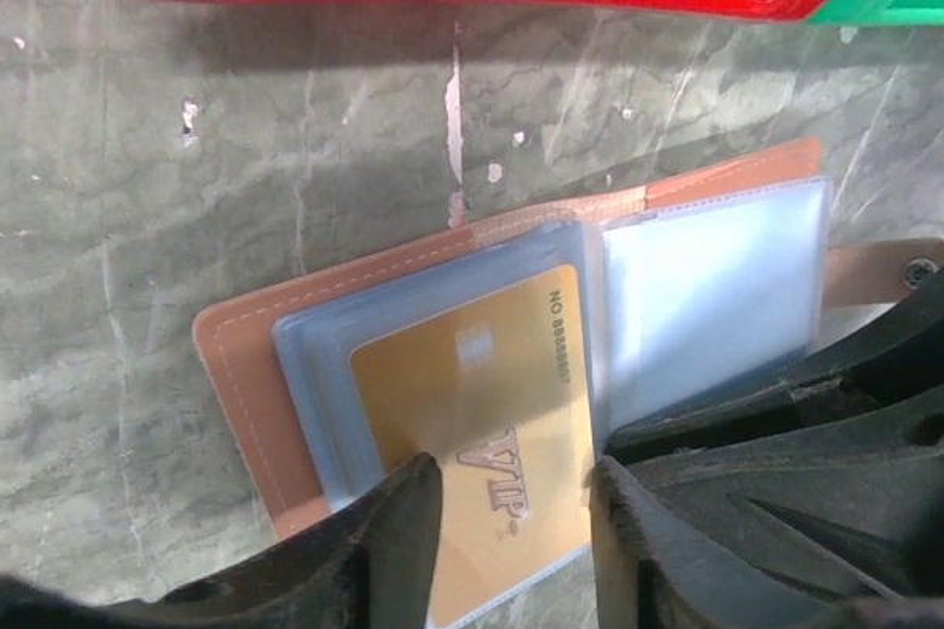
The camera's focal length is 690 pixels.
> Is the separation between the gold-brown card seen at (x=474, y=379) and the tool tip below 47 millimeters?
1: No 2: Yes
2
